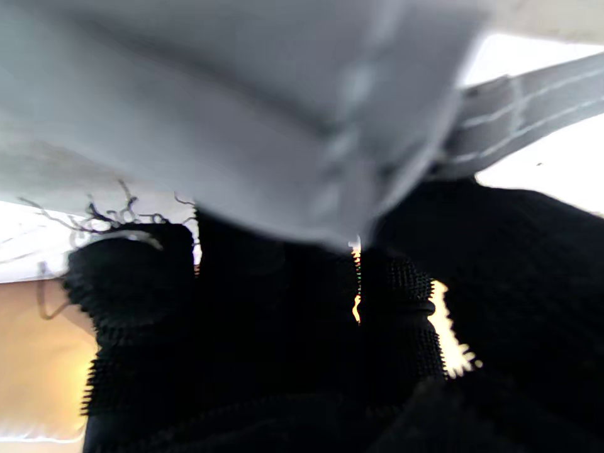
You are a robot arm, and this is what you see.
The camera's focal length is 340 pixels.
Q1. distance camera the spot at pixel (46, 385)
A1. I'd estimate 44.5 cm.

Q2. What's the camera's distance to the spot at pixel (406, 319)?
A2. Somewhere near 10.0 cm.

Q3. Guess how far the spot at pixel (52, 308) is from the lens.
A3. 48.4 cm from the camera.

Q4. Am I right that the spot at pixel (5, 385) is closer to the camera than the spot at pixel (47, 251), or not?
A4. No

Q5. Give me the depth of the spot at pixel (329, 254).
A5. 9.9 cm from the camera.

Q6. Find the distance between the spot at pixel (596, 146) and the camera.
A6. Estimated at 15.6 cm.

